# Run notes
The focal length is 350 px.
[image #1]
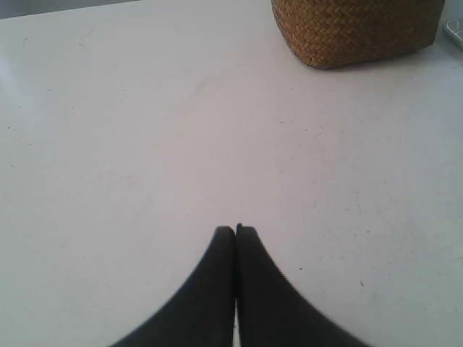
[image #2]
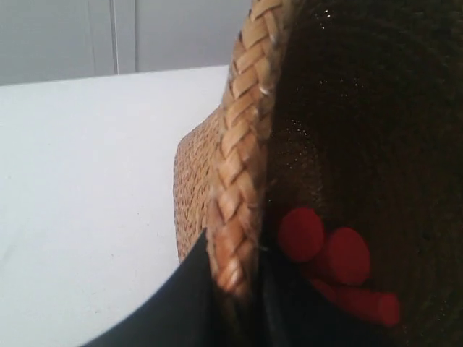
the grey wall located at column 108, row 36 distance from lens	83.3 centimeters.
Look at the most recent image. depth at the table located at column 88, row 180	48.3 centimeters.
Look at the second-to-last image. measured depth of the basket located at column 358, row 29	38.5 centimeters.
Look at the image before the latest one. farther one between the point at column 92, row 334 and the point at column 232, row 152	The point at column 232, row 152.
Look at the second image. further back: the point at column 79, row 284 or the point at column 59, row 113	The point at column 59, row 113.
